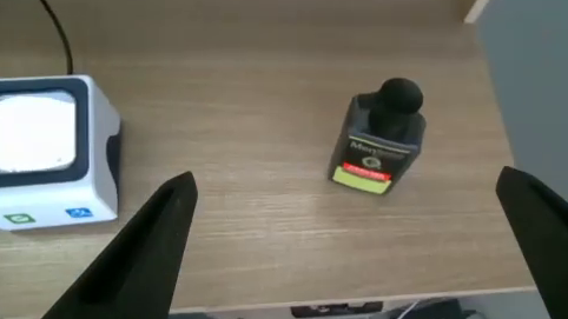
Query: Teleop here, how wide is the small black bottle so I can set the jaws in centimetres? Round it. Don't use digits.
Result: six centimetres
Query: How far from the camera would you say the white barcode scanner is in centimetres? Round it. Don't use digits.
Result: thirty centimetres
